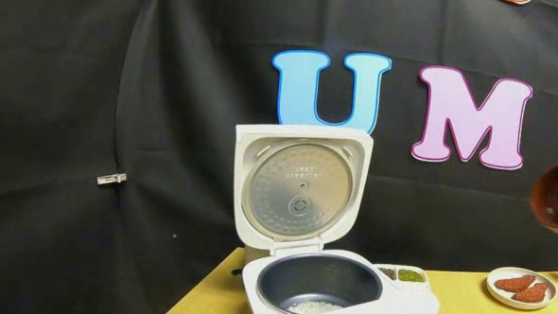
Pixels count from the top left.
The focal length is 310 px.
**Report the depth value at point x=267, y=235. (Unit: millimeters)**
Somewhere near 531 millimeters.

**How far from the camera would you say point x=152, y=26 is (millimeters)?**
Point x=152, y=26 sits about 895 millimeters away.

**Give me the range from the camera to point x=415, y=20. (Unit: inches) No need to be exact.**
It's about 29 inches away.

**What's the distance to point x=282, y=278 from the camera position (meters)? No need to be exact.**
Somewhere near 0.51 meters.

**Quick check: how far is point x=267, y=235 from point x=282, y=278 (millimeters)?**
93 millimeters or so.

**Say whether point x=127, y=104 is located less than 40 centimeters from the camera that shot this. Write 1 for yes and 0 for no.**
0

